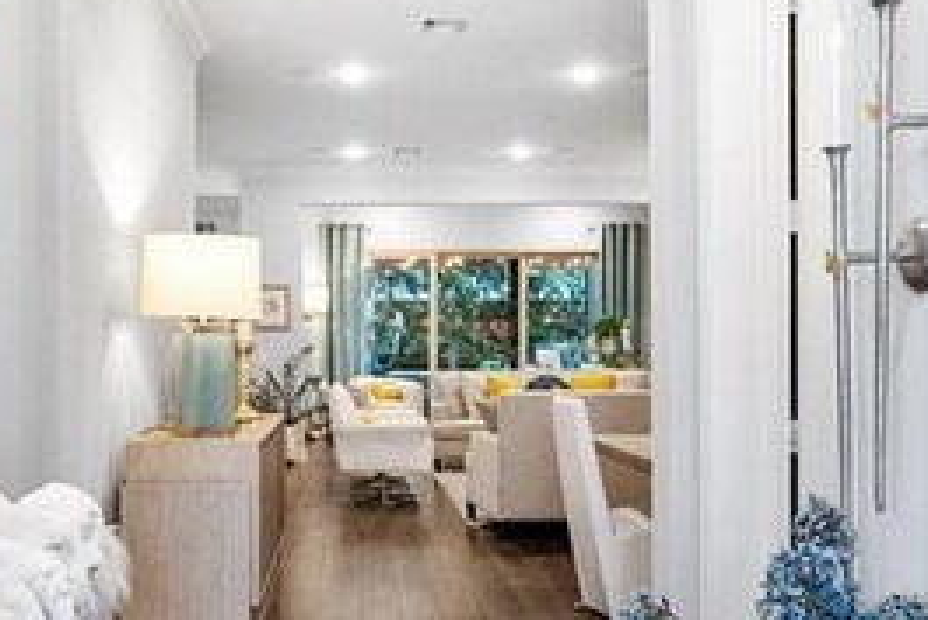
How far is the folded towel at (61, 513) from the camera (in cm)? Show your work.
Endpoints: (19, 513), (102, 513)
Real span ~ 16.3 cm
Span in the image = 102 - 19 = 83 px
Focal length ~ 990 px
Depth = focal length * real span / span in the image = 990 * 16.3 / 83 = 194.4 cm
